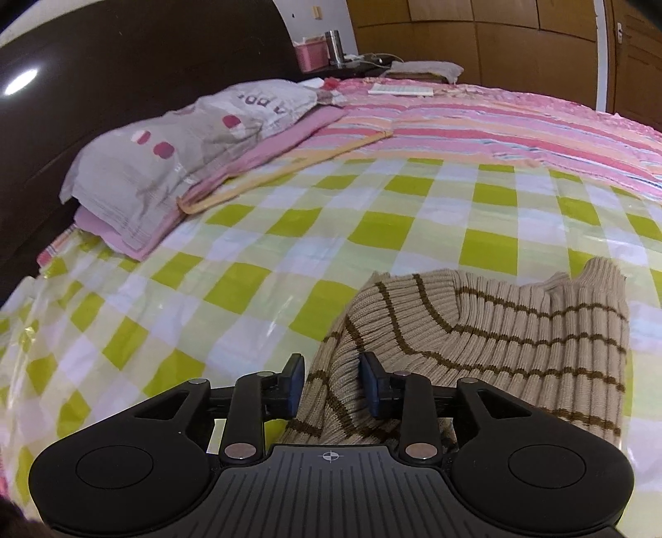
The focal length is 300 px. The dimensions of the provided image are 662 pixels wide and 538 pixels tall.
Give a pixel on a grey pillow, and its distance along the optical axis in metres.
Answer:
(166,157), 0.421 metres

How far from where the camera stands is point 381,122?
2.102 feet

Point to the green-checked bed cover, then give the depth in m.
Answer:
[290, 257], 0.311 m

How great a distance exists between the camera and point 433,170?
0.408 metres

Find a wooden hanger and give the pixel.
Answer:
(290,170)

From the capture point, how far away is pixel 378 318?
0.143 m

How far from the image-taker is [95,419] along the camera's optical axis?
0.712 ft

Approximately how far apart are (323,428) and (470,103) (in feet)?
2.772

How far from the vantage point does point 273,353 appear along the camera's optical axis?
0.230 metres

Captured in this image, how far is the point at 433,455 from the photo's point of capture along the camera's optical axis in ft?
0.182

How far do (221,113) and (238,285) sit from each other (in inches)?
17.41

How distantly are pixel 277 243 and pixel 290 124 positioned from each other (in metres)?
0.427

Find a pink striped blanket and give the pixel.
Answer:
[517,124]

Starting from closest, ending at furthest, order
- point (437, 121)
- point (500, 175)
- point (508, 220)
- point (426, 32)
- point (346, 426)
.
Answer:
point (346, 426) < point (508, 220) < point (500, 175) < point (437, 121) < point (426, 32)

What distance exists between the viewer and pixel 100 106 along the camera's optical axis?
1.674ft

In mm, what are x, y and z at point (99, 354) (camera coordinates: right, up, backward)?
(-270, -81, -278)

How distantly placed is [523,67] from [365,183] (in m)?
1.899

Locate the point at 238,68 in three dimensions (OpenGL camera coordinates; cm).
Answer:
(-33.2, 76.7, -86.3)

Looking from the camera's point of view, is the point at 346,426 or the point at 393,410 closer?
the point at 393,410

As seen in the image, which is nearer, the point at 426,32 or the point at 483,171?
the point at 483,171

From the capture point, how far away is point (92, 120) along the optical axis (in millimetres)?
502
